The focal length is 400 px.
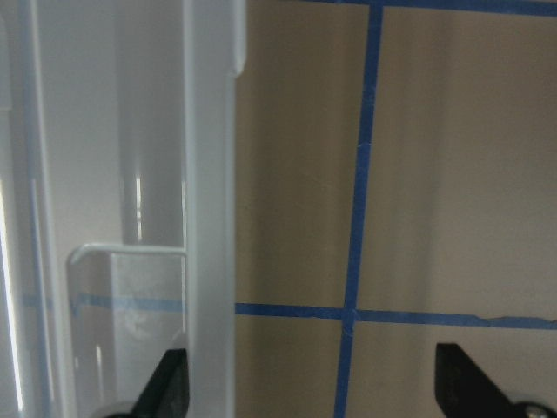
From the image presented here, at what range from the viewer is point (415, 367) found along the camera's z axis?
33.8cm

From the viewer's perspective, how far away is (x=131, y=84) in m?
0.300

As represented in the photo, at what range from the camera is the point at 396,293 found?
327 millimetres

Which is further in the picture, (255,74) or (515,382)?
(515,382)

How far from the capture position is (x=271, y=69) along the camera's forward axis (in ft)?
0.975

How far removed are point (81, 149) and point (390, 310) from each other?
0.274 meters

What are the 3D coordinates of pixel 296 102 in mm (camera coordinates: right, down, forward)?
(12, -79, 301)

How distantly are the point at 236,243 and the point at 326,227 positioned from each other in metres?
0.072

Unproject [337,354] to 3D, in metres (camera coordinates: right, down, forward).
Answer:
(0.047, 0.121, 0.337)

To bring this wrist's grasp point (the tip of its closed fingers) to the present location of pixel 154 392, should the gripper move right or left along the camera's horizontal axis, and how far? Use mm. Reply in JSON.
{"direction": "left", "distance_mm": 48}

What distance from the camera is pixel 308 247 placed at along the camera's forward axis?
1.052ft

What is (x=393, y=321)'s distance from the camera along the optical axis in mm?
332

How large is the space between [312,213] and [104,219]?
164 millimetres

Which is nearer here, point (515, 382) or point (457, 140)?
point (457, 140)

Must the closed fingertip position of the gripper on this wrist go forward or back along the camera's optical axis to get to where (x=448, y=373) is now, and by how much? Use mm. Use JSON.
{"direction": "back", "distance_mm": 25}

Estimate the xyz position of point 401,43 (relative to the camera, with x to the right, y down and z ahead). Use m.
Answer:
(0.088, -0.120, 0.294)

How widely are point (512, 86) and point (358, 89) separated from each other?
0.114 metres

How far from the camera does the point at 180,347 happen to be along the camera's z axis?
334 mm

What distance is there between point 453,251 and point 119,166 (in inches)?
10.60

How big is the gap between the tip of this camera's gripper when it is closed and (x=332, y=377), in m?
0.201

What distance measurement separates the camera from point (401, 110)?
0.302 meters

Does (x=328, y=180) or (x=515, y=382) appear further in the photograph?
(x=515, y=382)

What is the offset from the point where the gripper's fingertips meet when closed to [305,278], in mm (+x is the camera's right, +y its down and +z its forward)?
(8, -2, 165)

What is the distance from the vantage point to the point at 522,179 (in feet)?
1.020

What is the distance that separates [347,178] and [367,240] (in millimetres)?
52
